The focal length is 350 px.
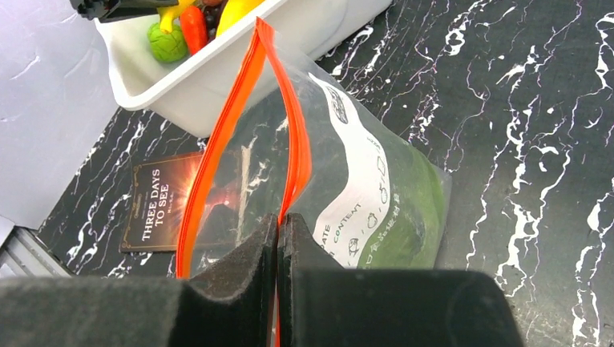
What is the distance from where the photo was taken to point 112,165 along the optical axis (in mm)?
615

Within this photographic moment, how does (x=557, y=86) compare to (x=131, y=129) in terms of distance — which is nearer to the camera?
(x=557, y=86)

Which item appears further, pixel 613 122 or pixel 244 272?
pixel 613 122

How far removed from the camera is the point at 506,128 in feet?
1.279

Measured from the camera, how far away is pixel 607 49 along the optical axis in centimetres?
38.5

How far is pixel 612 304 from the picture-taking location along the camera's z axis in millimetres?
297

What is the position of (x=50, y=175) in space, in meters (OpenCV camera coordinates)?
(-0.499, 0.003, 0.659)

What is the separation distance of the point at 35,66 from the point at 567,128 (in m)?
0.785

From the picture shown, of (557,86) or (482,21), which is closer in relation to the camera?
(557,86)

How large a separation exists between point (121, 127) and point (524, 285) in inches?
26.39

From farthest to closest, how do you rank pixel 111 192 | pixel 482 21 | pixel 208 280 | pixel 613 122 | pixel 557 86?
pixel 111 192
pixel 482 21
pixel 557 86
pixel 613 122
pixel 208 280

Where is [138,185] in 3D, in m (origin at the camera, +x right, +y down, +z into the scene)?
(-0.272, 0.019, 0.551)

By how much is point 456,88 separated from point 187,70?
12.79 inches

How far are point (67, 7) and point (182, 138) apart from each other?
1.028ft

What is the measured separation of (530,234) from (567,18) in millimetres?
268

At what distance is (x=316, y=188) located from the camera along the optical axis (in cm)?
15.2

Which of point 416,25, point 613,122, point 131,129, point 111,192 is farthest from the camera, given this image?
point 131,129

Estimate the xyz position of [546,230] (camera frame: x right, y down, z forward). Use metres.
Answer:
(0.231, 0.055, 0.337)

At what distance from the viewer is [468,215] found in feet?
1.206

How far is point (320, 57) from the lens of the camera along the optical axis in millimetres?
522

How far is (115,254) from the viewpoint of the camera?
1.732 feet

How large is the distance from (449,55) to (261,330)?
1.496 ft

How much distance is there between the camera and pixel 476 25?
458 millimetres
